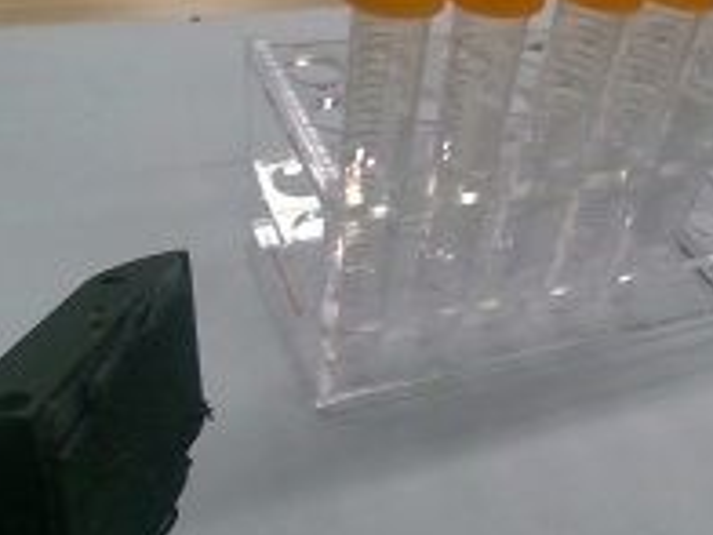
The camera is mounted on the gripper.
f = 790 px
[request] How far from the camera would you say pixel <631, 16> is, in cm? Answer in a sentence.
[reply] In this image, the depth of pixel <631, 16> is roughly 17 centimetres.
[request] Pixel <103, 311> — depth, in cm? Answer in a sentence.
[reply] Seen from the camera, pixel <103, 311> lies at a depth of 8 centimetres.
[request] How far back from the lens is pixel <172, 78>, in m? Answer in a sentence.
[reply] The camera sees pixel <172, 78> at a depth of 0.35 metres.
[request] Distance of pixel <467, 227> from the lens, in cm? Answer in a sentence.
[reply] Pixel <467, 227> lies at roughly 20 centimetres from the camera.
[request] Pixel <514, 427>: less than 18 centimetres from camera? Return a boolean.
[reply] False
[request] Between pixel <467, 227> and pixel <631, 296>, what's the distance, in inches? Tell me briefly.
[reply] Straight-line distance, pixel <467, 227> to pixel <631, 296>: 3 inches.
